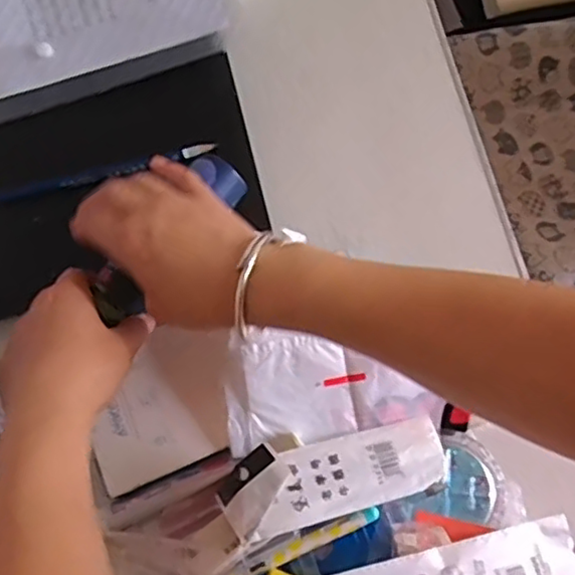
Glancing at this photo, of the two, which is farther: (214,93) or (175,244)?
(214,93)

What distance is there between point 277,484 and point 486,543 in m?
0.133

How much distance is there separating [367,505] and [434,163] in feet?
0.908

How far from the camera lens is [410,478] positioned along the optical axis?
0.427 metres

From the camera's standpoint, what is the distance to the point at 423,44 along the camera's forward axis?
0.566 metres

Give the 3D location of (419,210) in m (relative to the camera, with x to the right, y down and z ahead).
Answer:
(0.106, -0.061, 0.516)

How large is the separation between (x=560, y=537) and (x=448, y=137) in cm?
31.2

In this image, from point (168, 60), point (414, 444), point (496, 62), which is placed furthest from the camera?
point (496, 62)

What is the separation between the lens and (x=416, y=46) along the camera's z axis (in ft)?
1.865

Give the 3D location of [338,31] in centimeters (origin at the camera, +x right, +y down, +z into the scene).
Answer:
(4.6, -22.9, 58.1)

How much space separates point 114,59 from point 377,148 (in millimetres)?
223

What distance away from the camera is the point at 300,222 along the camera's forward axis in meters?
0.506

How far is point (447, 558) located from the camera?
388mm

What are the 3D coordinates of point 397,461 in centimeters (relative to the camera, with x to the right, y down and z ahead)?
(7.4, 11.6, 43.1)

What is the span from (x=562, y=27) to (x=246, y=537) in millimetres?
895

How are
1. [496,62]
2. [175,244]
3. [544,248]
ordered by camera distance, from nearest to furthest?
[175,244] → [544,248] → [496,62]

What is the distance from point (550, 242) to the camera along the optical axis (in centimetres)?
84.2

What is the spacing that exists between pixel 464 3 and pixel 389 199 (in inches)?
24.93

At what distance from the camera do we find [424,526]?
0.406 metres

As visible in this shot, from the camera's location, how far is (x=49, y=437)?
29.8 centimetres

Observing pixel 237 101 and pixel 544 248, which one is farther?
pixel 544 248

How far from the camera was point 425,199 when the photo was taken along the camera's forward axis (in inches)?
20.47

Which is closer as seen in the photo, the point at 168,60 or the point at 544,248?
the point at 168,60
